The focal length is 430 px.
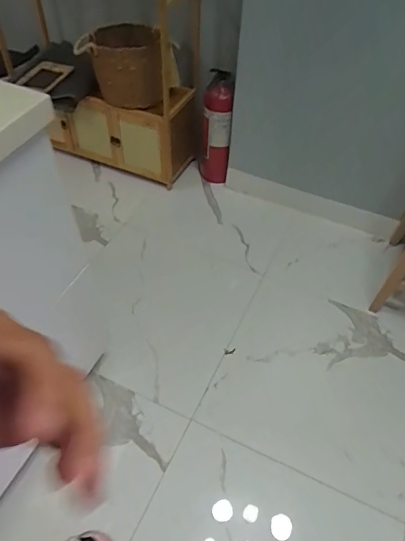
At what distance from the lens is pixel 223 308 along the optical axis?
4.884 ft

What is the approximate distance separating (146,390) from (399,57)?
1455 mm

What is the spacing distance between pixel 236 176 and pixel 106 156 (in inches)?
22.92

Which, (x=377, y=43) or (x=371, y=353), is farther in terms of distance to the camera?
(x=377, y=43)

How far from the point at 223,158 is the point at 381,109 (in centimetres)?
65.8

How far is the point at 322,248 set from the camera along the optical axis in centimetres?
161.9

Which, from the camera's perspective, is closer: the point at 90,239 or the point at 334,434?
the point at 334,434

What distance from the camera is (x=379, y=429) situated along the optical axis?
1.202m

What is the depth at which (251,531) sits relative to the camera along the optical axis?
1.057 meters

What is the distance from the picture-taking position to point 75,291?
146.4cm

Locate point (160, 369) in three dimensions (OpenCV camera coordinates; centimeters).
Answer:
(-12.9, 30.5, 132.3)

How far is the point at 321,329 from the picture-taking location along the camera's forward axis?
140.2 centimetres

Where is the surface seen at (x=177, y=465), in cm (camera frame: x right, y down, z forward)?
(-6.7, 52.2, 114.9)

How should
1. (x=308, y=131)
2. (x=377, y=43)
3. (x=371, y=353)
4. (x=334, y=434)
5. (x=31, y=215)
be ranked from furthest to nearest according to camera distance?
(x=308, y=131), (x=377, y=43), (x=371, y=353), (x=334, y=434), (x=31, y=215)

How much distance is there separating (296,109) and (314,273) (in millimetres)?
618

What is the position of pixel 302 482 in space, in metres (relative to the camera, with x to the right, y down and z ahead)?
(0.266, 0.561, 1.136)

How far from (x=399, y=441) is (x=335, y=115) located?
3.854 ft

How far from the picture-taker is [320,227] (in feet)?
5.505

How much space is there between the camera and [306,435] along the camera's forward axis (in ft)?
3.938

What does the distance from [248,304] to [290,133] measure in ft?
2.268

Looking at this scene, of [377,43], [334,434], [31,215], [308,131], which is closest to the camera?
[31,215]

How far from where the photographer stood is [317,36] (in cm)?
142.2

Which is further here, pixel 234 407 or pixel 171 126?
pixel 171 126
